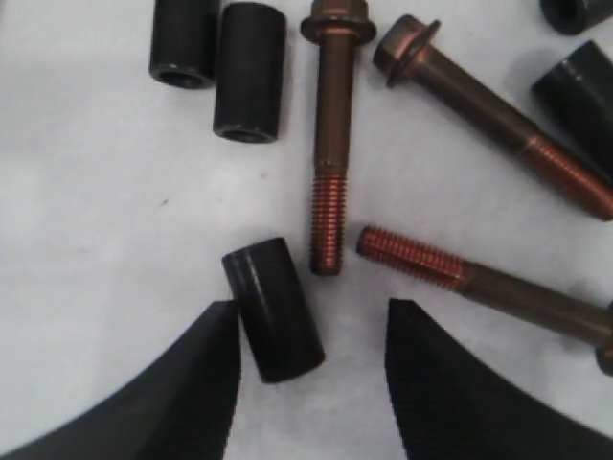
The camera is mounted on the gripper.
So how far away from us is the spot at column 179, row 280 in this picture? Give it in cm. 14.0 cm
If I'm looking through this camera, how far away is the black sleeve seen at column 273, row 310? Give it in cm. 12.0 cm
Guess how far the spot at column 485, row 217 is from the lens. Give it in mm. 136 mm
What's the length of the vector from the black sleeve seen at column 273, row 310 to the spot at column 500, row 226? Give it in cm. 6.8 cm
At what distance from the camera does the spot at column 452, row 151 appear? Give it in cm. 13.8 cm
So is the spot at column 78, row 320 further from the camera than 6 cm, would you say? yes
